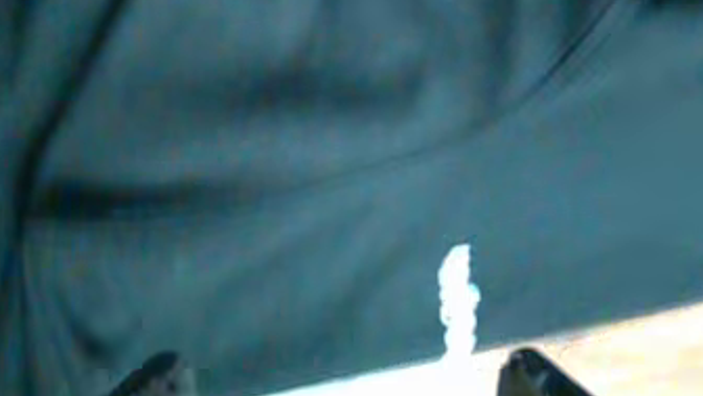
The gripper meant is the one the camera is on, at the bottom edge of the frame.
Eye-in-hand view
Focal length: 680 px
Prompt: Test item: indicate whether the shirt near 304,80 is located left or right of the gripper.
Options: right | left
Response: left

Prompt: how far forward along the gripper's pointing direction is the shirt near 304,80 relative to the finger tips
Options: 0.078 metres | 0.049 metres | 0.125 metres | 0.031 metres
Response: 0.125 metres

